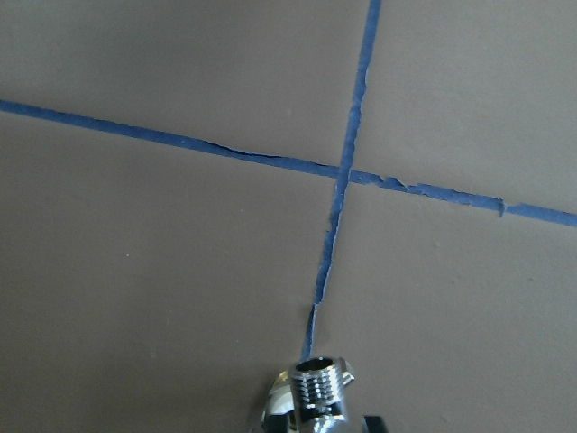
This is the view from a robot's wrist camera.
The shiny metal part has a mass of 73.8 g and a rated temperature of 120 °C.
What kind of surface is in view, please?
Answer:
A flat, greyish-brown, tile-like surface
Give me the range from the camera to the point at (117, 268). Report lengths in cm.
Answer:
around 33.5 cm
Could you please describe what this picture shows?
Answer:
A shiny, threaded metal cylinder sits near the bottom of the view, over a greyish-brown surface crossed by blue lines.
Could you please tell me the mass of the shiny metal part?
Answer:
73.8 g
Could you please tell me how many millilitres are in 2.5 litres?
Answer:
2500 millilitres
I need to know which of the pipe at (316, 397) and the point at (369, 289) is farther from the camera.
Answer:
the point at (369, 289)
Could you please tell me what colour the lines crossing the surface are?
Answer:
Blue
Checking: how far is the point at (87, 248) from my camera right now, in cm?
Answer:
around 33.8 cm
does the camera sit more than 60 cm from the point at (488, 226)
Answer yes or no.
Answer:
no
